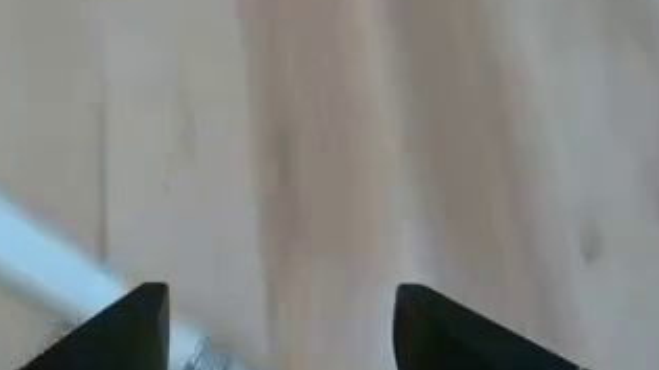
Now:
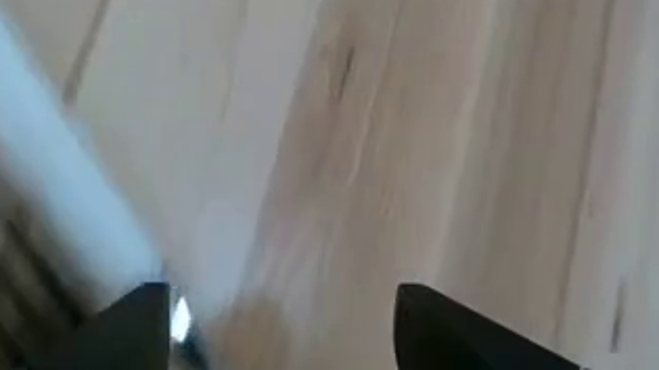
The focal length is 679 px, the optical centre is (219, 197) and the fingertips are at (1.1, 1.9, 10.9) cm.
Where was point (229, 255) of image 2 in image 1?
[253, 319]
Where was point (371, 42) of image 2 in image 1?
[301, 127]
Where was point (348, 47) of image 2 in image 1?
[282, 135]
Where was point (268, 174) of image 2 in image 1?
[259, 251]
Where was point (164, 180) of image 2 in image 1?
[187, 286]
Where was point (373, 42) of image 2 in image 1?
[302, 126]
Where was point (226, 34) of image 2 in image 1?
[192, 167]
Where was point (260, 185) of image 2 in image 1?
[255, 259]
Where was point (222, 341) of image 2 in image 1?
out of view
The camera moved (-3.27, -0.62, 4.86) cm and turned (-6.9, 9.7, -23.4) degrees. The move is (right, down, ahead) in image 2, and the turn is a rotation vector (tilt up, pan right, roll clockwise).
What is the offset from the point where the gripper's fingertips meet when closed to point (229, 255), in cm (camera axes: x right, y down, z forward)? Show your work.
In image 1: (253, 319)
Lens distortion: small
With the camera's turn undone = (253, 319) rotated by (6.9, -9.7, 23.4) degrees = (106, 219)
Disparity in x = 106 − 229 = -123 px
Pixels from centre = 106 − 219 = -113 px
Depth = (focal length × move right − pixels from centre × move ahead) ÷ disparity = (679 × (-3.27) − (-113) × 4.86) ÷ (-123) = (-2220.33 − (-549.18)) ÷ (-123) = -1671.15 ÷ (-123) = 13.6 cm
Right of the camera = (x − centre x) × depth ÷ focal length = (229 − 219) × 13.6 ÷ 679 = 0.2 cm
Down from the camera = (y − centre y) × depth ÷ focal length = (255 − 197) × 13.6 ÷ 679 = 1.2 cm
Offset = (right, down, depth) − fingertips = (0.2, 1.2, 13.6) − (1.1, 1.9, 10.9) = (-0.9, -0.7, 2.7) cm
Between the fingers? no
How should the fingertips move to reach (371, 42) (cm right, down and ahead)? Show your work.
In image 1: (301, 127)
Lens distortion: small
With the camera's turn undone = (301, 127) rotated by (6.9, -9.7, 23.4) degrees = (227, 62)
Disparity in x = 227 − 371 = -144 px
Pixels from centre = 227 − 219 = 8 px
Depth = (focal length × move right − pixels from centre × move ahead) ÷ disparity = (679 × (-3.27) − 8 × 4.86) ÷ (-144) = (-2220.33 − 38.88) ÷ (-144) = -2259.21 ÷ (-144) = 15.7 cm
Right of the camera = (x − centre x) × depth ÷ focal length = (371 − 219) × 15.7 ÷ 679 = 3.5 cm
Down from the camera = (y − centre y) × depth ÷ focal length = (42 − 197) × 15.7 ÷ 679 = -3.6 cm
Offset = (right, down, depth) − fingertips = (3.5, -3.6, 15.7) − (1.1, 1.9, 10.9) = (2.4, -5.5, 4.8) cm
Between the fingers? no
